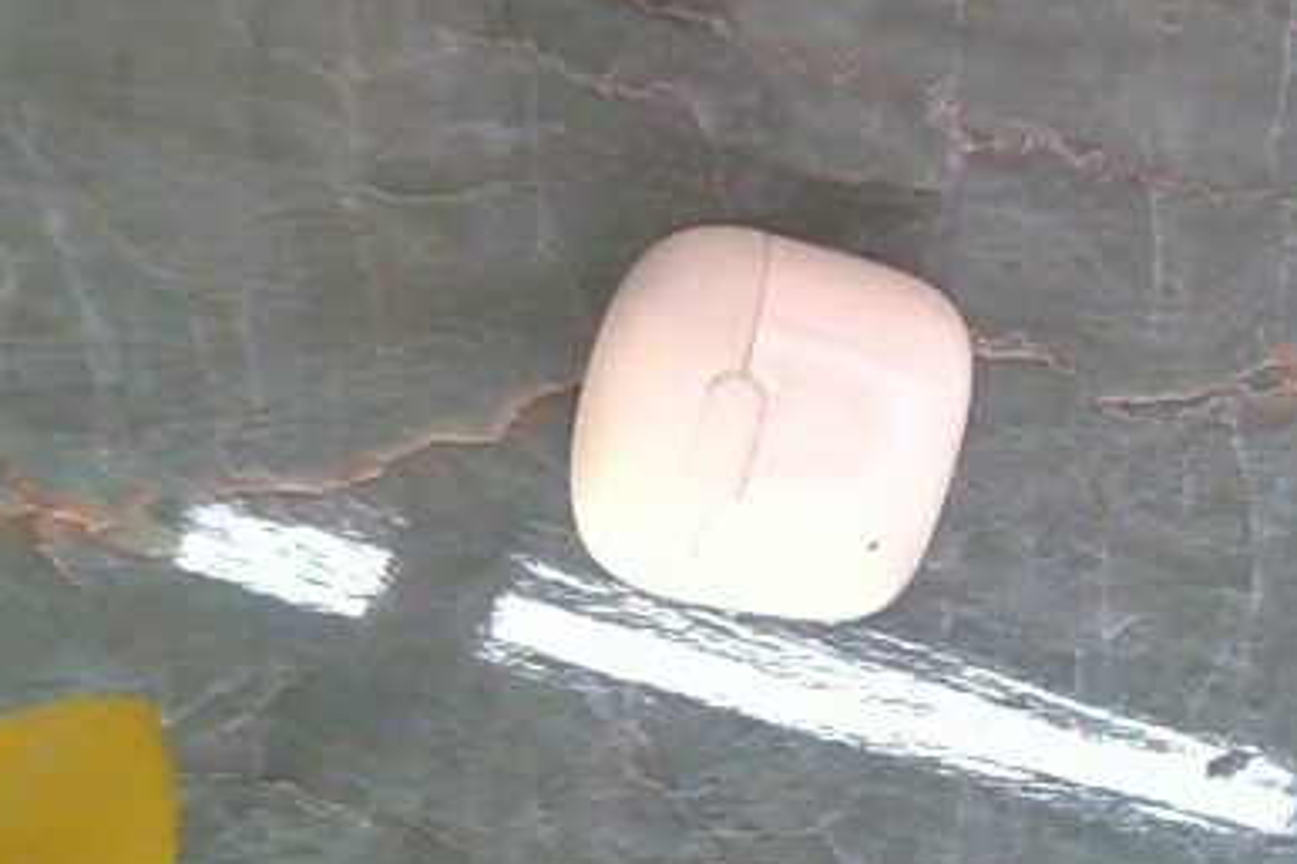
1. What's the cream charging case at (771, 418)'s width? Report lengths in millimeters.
Approx. 43 mm.
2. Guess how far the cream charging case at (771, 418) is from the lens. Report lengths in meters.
Approx. 0.149 m.
